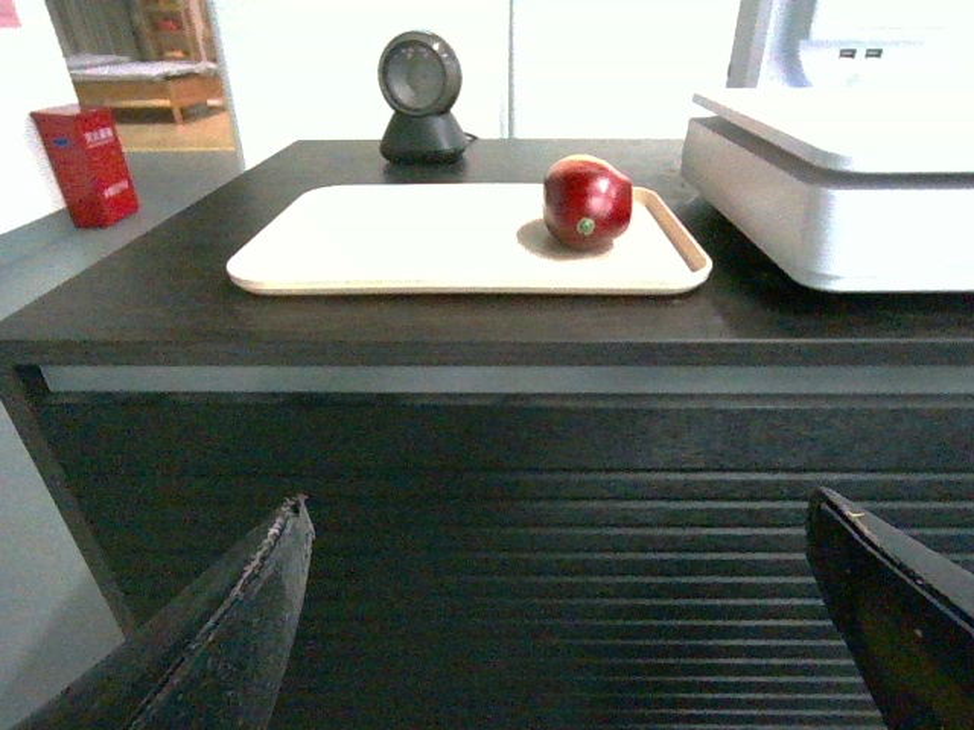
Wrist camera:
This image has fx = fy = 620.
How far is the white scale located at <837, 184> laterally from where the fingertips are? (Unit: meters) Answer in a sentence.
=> The left/right displacement of the white scale located at <837, 184> relative to the tool tip is 0.16m right.
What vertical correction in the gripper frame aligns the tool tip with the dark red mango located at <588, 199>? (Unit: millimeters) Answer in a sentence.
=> For the arm to point straight at the dark red mango located at <588, 199>, its up/down shift in gripper coordinates is 34mm down.
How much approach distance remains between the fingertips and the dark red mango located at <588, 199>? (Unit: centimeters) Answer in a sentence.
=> Moving straight along its axis, the tool tip reaches the level of the dark red mango located at <588, 199> after 33cm.
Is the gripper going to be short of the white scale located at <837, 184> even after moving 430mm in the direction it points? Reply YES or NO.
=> NO.
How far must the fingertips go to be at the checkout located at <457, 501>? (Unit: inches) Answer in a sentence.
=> From the fingertips, the distance to the checkout located at <457, 501> comes to 11in.
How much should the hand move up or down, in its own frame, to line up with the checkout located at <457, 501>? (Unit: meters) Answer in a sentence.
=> The gripper's vertical error to the checkout located at <457, 501>, expressed in its own frame, is 0.18m down.
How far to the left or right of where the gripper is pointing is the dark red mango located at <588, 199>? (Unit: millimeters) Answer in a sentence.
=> To be in line with the dark red mango located at <588, 199>, the fingertips should slide 49mm right.
